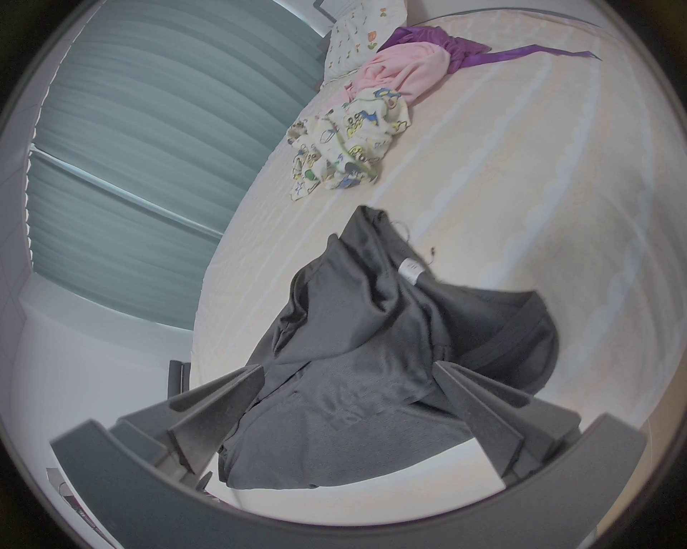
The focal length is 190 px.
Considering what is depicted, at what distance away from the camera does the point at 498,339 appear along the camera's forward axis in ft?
0.286

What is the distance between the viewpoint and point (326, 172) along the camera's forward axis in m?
0.269

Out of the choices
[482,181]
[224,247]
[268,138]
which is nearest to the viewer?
[482,181]

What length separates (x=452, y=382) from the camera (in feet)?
0.227

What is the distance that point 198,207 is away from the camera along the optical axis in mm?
1231

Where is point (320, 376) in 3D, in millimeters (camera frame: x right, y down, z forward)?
(-23, 103, 172)

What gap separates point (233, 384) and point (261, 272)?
34.2 centimetres

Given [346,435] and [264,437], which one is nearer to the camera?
[346,435]

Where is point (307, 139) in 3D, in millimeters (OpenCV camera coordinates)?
(-63, -242, 284)

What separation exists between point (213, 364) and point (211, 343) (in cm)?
10.4

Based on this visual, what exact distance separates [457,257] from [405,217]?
2.63 inches

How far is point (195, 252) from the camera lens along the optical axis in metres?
1.442

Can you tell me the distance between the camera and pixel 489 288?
0.353 feet

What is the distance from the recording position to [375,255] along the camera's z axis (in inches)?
6.45

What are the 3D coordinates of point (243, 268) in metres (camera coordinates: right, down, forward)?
(-0.286, -0.018, 0.492)

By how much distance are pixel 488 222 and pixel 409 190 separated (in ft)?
0.295

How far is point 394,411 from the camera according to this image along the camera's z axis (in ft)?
0.373

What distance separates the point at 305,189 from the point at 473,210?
300mm

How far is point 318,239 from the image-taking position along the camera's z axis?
265mm

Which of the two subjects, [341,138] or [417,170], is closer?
[417,170]

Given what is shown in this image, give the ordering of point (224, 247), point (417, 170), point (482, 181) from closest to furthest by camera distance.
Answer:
1. point (482, 181)
2. point (417, 170)
3. point (224, 247)

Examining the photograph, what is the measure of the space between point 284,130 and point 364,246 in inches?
59.37
